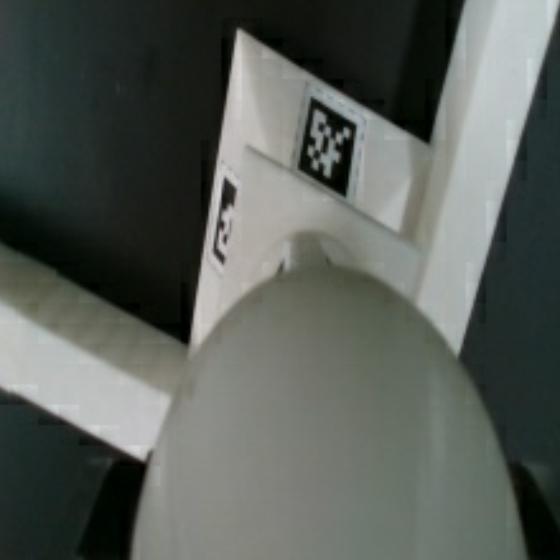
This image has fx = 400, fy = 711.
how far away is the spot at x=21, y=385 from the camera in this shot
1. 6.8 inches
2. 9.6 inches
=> 1
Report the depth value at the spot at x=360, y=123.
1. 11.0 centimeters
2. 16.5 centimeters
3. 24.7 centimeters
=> 2
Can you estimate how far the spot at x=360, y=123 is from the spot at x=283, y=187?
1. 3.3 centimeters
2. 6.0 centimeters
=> 2
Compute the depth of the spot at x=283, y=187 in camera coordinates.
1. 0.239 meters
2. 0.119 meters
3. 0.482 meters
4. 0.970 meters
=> 2
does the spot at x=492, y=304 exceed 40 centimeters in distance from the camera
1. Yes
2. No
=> 2
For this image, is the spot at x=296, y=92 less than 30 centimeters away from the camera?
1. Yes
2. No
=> 1
